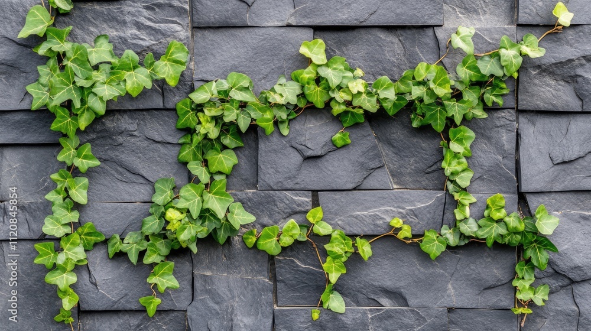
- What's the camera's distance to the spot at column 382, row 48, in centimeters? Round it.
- 81 cm.
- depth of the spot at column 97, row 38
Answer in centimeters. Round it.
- 78 cm.
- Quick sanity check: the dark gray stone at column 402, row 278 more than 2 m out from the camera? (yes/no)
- No.
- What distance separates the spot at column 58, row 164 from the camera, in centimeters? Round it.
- 82 cm.
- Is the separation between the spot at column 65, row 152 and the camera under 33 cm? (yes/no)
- No.
